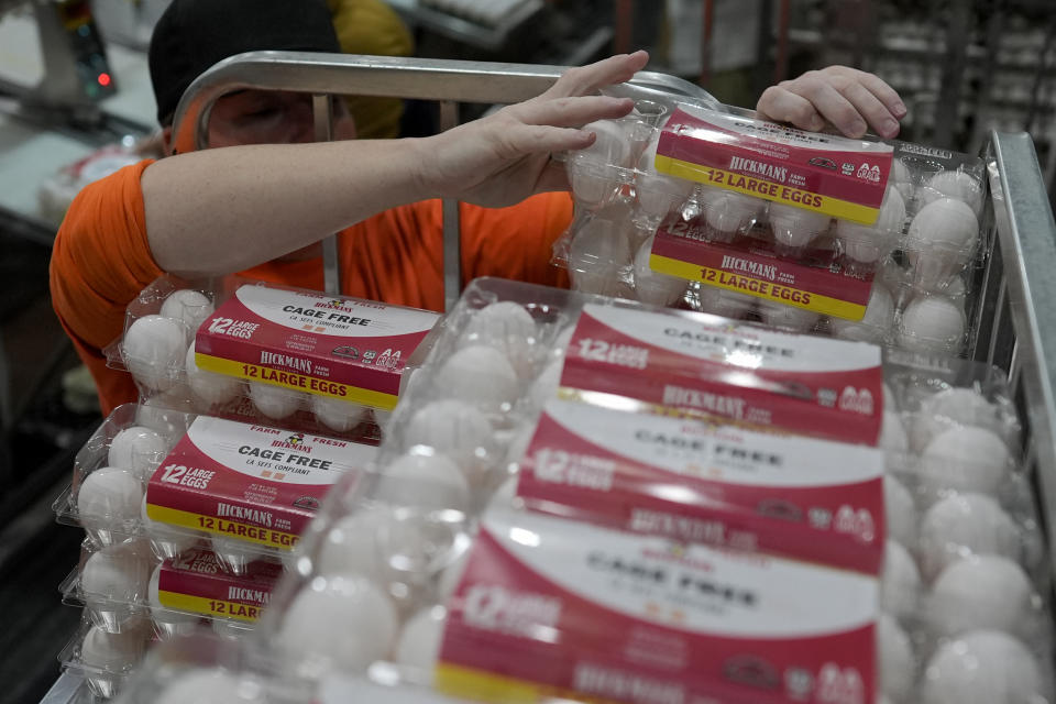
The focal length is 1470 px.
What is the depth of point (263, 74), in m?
0.964
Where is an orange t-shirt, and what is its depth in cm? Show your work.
Position in the image: (363, 252)
Endpoints: (51, 278), (565, 226)
Apparent size = sqrt((565 - 51)^2 + (278 - 226)^2) = 517 px
True size ≈ 38.6 cm
Distance from the camera = focal length * true size / apparent size = 1470 * 38.6 / 517 = 109.8 cm
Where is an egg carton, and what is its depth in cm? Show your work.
Position in the image: (759, 220)
Endpoints: (578, 204), (987, 223)
Apparent size = sqrt((987 - 578)^2 + (223 - 204)^2) = 409 px
True size ≈ 24.8 cm
Distance from the camera = focal length * true size / apparent size = 1470 * 24.8 / 409 = 89.1 cm
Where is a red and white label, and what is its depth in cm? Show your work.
Position in the image: (708, 485)
Endpoints: (527, 452), (880, 515)
Apparent size = sqrt((880 - 527)^2 + (515 - 452)^2) = 359 px
True size ≈ 17.5 cm
Distance from the camera = focal length * true size / apparent size = 1470 * 17.5 / 359 = 71.7 cm
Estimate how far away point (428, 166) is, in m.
0.926
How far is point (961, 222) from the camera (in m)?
0.856
